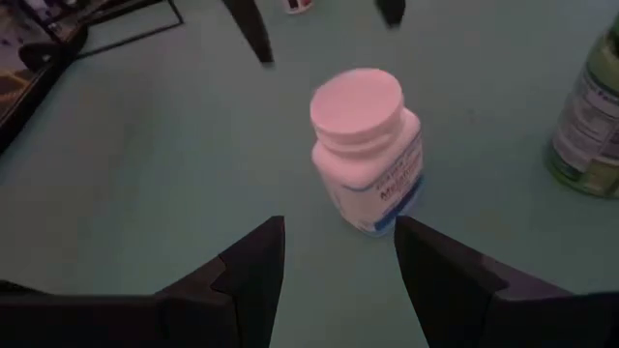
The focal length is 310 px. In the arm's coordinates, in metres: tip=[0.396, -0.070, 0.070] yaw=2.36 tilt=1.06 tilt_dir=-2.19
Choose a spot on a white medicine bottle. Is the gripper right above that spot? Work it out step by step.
White medicine bottle: at (368, 150)
Spot straight below the gripper: (372, 302)
Error right in the picture ≈ 0.013 m
Error up in the picture ≈ 0.035 m
Picture right, in the arm's axes = (cos(yaw), sin(yaw)) = (cos(2.36), sin(2.36)) = (-0.710, 0.704)
Picture up, in the arm's axes = (-sin(yaw), cos(yaw)) = (-0.704, -0.710)
Move = error right × picture right + error up × picture up = 0.013 × (-0.710, 0.704) + 0.035 × (-0.704, -0.710) = (-0.034, -0.016) m
New position = tip + move = (0.396, -0.070) + (-0.034, -0.016) = (0.362, -0.086) m
Length of the move = √((-0.034)² + (-0.016)²) = 0.038 m
Lined up (within 0.02 m)? 0.038 ≥ 0.02, so no
